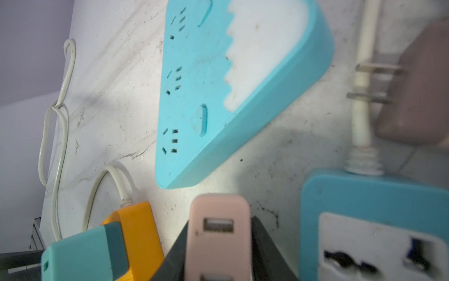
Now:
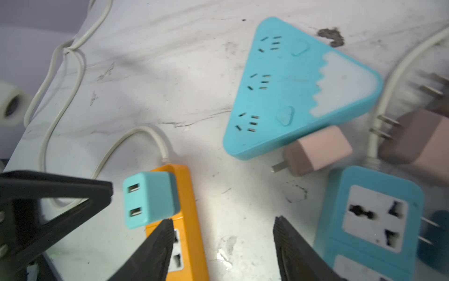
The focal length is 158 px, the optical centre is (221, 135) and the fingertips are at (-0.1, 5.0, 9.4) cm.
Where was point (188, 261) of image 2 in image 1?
out of view
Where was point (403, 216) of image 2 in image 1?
[440, 271]
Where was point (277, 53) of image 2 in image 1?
[184, 33]
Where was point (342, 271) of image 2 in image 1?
out of view
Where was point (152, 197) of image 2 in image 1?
[67, 271]
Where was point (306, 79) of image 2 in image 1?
[215, 54]
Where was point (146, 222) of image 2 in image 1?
out of view
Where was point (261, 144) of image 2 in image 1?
[184, 168]
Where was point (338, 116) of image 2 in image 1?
[263, 99]
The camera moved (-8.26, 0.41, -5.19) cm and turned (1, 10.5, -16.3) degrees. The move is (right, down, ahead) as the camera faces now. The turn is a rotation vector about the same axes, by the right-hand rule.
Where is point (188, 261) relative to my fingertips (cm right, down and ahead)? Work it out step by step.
Match in image 1: out of view, so can't triangulate
Depth ≈ 15.0 cm
Right of the camera ≈ -3.2 cm
Down from the camera ≈ 11.2 cm
Offset = (right, down, depth) − fingertips = (-3.2, 11.2, 15.0) − (-0.1, 5.0, 9.4) = (-3.1, 6.2, 5.6) cm
Between the fingers? no
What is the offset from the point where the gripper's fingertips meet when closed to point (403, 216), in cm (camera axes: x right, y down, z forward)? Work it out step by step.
Match in image 1: (440, 271)
Lens distortion: small, but non-square pixels can throw off triangulation
Depth ≈ 10.9 cm
Right of the camera ≈ 12.6 cm
Down from the camera ≈ 5.2 cm
Offset = (right, down, depth) − fingertips = (12.6, 5.2, 10.9) − (-0.1, 5.0, 9.4) = (12.7, 0.2, 1.5) cm
Between the fingers? no
